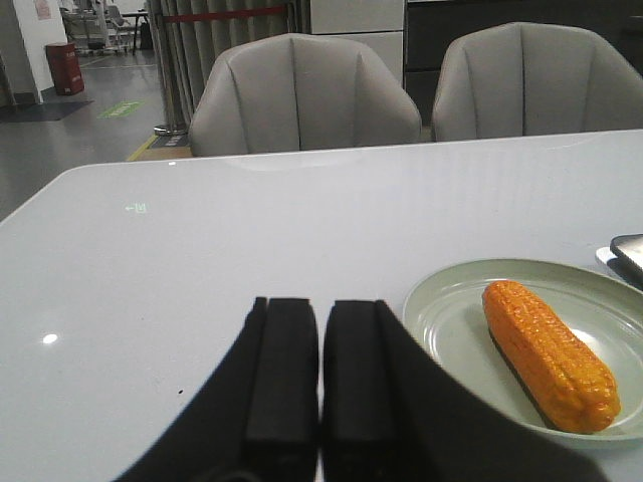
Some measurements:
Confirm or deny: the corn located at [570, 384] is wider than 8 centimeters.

Nope

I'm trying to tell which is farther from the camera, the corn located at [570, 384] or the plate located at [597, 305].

plate

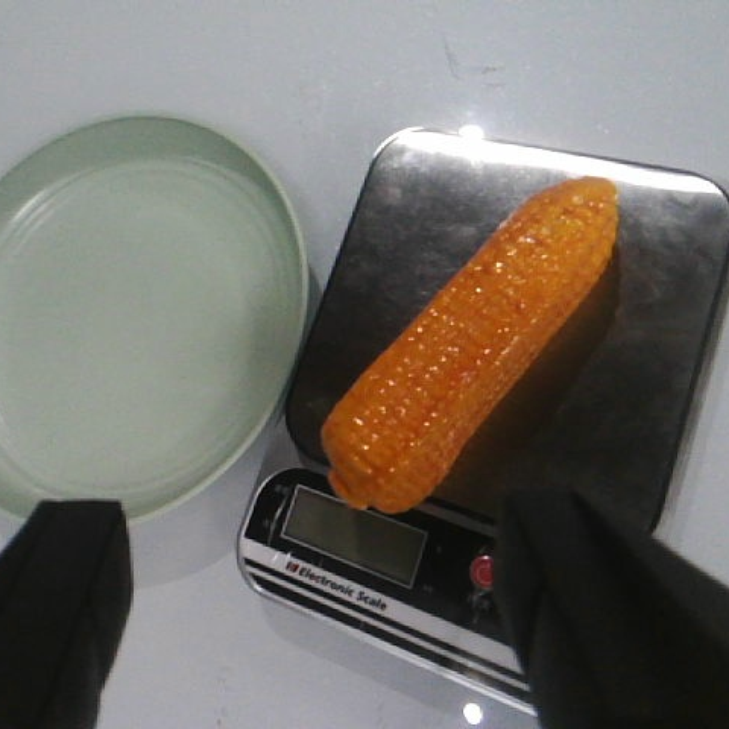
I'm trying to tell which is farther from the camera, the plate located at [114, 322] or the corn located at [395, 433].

plate

